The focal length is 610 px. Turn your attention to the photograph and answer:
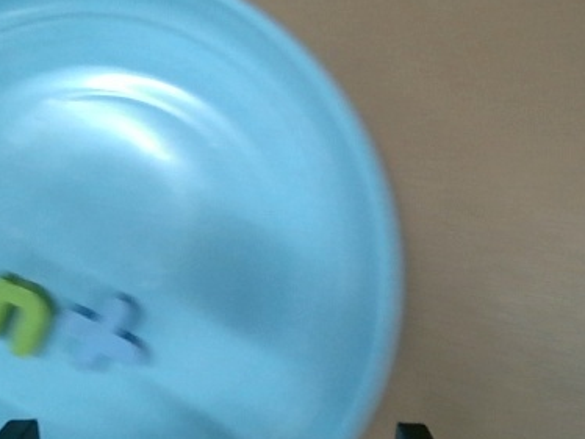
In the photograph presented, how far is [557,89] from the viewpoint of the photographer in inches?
8.19

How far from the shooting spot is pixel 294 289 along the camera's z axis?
0.665ft

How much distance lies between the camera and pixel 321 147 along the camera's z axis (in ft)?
0.626

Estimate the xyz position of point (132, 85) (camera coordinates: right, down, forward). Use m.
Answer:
(-0.053, -0.045, 0.198)

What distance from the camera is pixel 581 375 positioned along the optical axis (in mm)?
219

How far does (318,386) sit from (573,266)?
98mm

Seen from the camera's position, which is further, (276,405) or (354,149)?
(276,405)

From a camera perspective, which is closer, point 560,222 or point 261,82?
point 261,82

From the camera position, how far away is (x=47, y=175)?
7.91 inches

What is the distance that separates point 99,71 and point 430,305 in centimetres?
13.8

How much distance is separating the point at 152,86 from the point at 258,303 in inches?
3.18

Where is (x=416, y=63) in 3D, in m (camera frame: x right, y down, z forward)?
(0.041, -0.052, 0.206)

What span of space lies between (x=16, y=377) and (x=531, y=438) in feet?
0.607

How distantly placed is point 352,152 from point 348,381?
0.073m

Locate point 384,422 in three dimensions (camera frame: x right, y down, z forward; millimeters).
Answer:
(33, 73, 219)

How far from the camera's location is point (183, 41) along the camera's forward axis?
192mm

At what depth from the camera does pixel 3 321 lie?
203mm

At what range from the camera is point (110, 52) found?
7.68 inches

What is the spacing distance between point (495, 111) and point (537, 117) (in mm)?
14

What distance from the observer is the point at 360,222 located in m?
0.190

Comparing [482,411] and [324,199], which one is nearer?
[324,199]
